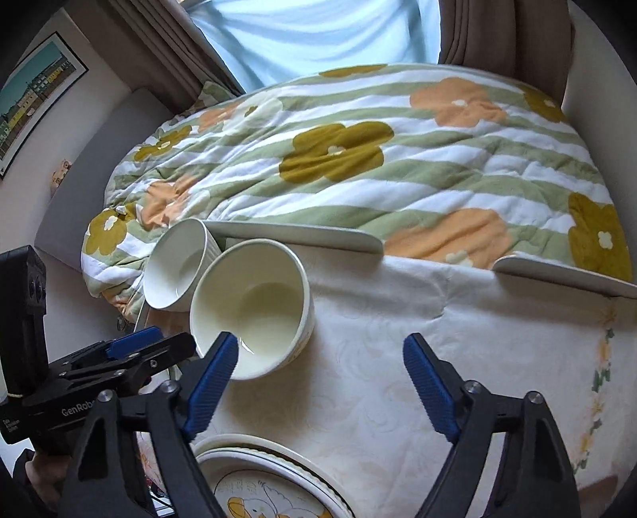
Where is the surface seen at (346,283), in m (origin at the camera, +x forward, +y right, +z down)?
(0.212, 0.023, 0.011)

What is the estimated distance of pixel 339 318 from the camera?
0.21 m

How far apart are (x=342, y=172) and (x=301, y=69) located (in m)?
0.94

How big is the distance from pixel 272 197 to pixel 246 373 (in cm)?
47.1

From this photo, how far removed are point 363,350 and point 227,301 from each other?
13.1 cm

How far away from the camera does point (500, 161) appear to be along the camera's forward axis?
0.41 meters

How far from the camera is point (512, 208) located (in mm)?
366

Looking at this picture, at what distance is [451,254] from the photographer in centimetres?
37.3

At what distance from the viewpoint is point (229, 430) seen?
0.634 feet

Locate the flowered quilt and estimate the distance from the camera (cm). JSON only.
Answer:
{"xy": [358, 159], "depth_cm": 50.4}

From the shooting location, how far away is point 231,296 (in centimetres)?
22.1

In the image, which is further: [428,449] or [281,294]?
[281,294]

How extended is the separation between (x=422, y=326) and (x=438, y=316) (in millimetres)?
15

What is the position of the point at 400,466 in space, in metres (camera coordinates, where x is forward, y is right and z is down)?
(0.141, 0.064, 0.157)

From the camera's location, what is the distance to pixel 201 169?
71.6 cm

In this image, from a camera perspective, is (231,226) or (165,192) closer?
(231,226)

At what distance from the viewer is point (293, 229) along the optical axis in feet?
0.74

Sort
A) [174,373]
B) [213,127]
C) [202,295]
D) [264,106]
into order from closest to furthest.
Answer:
[202,295], [174,373], [264,106], [213,127]

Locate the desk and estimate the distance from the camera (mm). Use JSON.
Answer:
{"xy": [458, 319], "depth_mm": 172}
